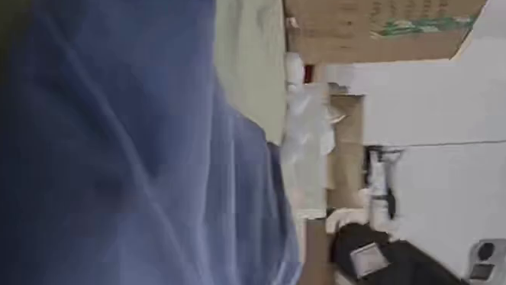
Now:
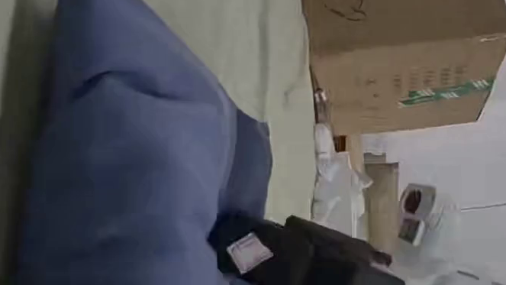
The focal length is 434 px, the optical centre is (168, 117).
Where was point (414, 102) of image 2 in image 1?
[391, 33]
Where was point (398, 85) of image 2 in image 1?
[375, 13]
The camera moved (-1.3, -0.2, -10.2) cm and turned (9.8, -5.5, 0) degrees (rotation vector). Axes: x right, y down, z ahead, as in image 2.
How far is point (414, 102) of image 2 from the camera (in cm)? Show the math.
Match in image 1: (391, 33)
Lens distortion: too large to triangulate
Depth ≈ 108.5 cm
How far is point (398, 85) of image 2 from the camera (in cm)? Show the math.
Match in image 1: (375, 13)
Lens distortion: too large to triangulate
Depth ≈ 100.6 cm
